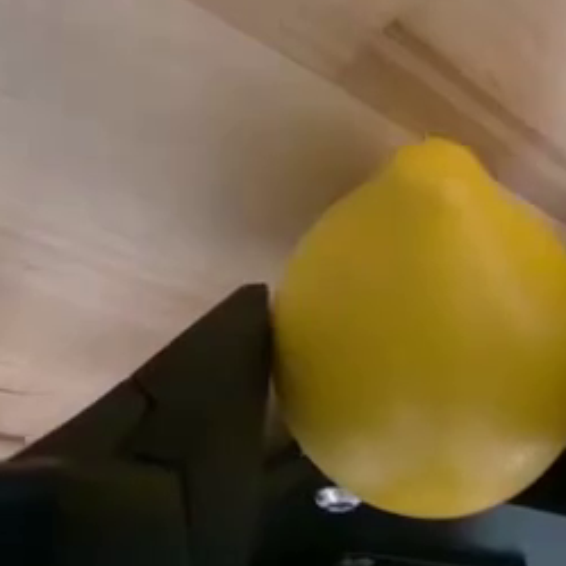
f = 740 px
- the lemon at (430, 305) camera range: 8 cm
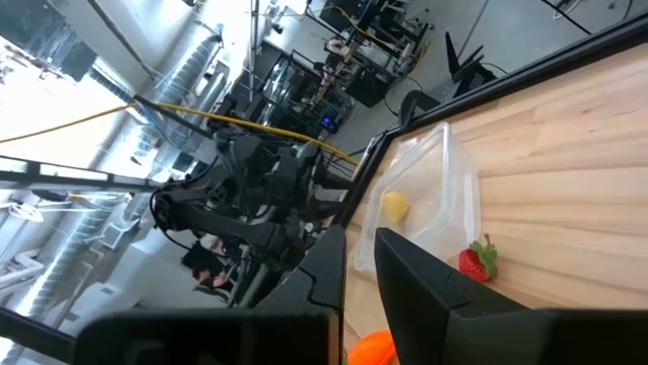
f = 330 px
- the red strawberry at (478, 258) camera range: 31 cm
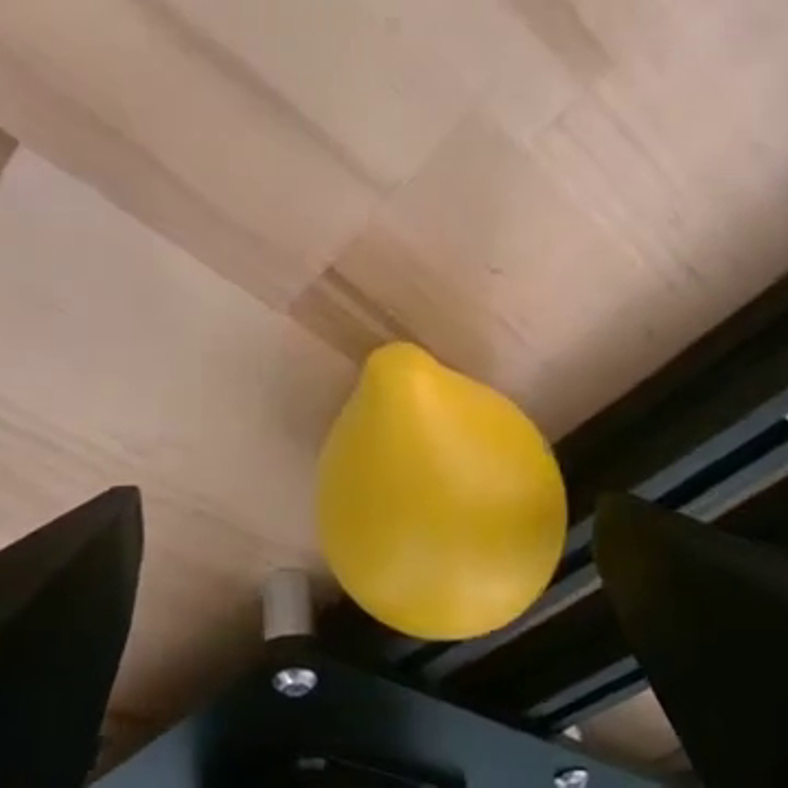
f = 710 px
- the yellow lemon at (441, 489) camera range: 11 cm
